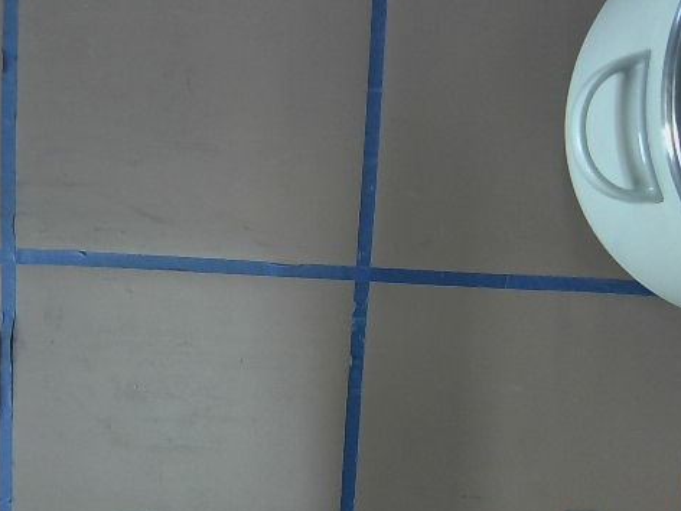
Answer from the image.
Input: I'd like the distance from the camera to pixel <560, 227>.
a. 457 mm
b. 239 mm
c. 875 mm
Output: a
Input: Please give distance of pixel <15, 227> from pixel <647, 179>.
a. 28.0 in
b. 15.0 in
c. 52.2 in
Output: b
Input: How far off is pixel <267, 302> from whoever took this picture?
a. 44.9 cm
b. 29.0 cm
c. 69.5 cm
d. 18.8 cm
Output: a
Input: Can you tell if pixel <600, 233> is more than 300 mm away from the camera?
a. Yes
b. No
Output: a
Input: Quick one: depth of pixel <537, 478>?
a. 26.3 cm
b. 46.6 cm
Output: b
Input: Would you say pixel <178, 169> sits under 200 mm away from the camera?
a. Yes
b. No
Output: b
